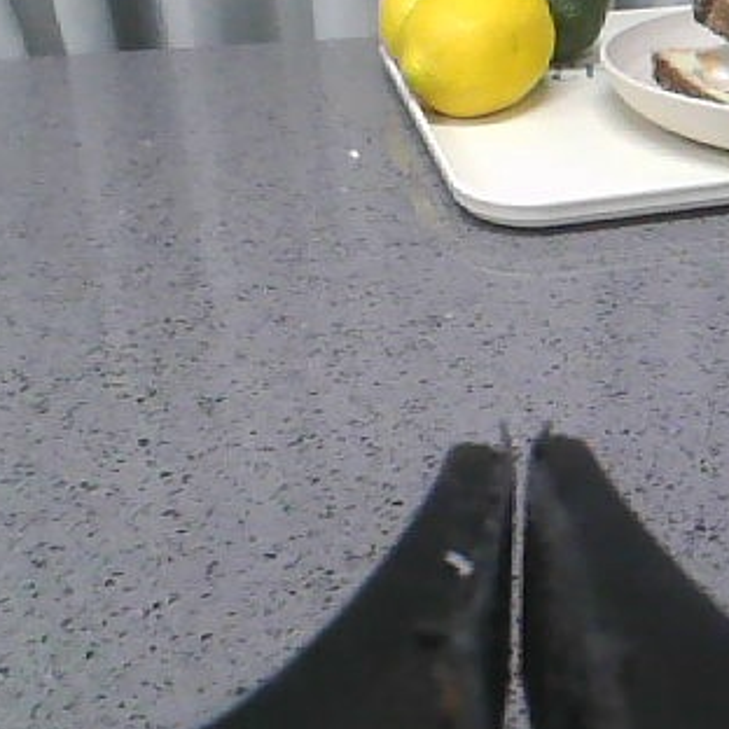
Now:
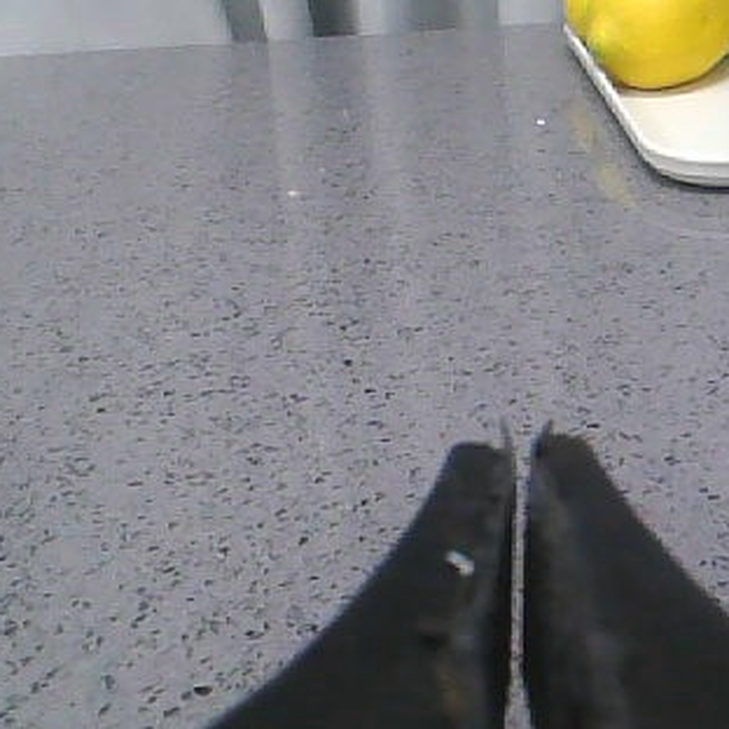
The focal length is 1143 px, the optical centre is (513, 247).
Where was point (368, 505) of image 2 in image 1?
[162, 608]
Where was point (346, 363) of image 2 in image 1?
[142, 442]
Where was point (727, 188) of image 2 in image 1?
[537, 229]
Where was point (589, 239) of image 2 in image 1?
[400, 289]
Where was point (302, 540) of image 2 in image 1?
[90, 653]
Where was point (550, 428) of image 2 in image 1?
[354, 509]
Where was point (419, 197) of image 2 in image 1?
[225, 242]
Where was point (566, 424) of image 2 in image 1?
[370, 502]
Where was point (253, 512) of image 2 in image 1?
[37, 623]
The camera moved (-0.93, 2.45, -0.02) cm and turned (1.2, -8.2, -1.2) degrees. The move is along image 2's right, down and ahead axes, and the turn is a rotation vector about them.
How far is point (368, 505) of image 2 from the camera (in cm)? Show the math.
Same point in image 1: (162, 608)
Lens distortion: small
Corrected for the turn = (162, 608) rotated by (-1.2, 8.2, 1.2) degrees = (325, 617)
Disparity in y = 617 - 505 = 112 px
Pixels from centre = 617 - 247 = 370 px
Depth = (focal length * move down - pixels from centre * move ahead) / disparity = (1143 * 2.45 - 370 * (-0.02)) / 112 = (2800.35 - (-7.4)) / 112 = 2807.75 / 112 = 25.1 cm
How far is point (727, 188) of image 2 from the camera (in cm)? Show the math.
Same point in image 1: (537, 229)
Lens distortion: small
Corrected for the turn = (537, 229) rotated by (-1.2, 8.2, 1.2) degrees = (702, 255)
Disparity in y = 255 - 188 = 67 px
Pixels from centre = 255 - 247 = 8 px
Depth = (focal length * move down - pixels from centre * move ahead) / disparity = (1143 * 2.45 - 8 * (-0.02)) / 67 = (2800.35 - (-0.16)) / 67 = 2800.51 / 67 = 41.8 cm
